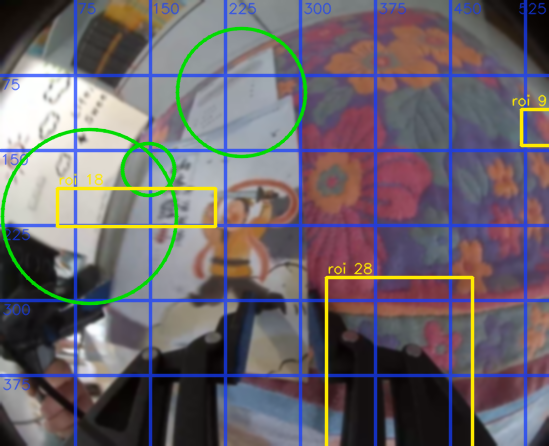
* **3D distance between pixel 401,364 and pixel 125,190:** 37 cm
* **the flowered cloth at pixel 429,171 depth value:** 9 cm
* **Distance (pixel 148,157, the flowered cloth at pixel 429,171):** 39 cm
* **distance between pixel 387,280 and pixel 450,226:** 5 cm
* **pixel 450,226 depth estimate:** 8 cm
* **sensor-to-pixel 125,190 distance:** 26 cm
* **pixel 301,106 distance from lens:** 16 cm
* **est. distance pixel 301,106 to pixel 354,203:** 11 cm
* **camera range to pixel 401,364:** 6 cm
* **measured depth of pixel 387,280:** 10 cm
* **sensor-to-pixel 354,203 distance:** 12 cm
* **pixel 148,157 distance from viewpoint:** 30 cm
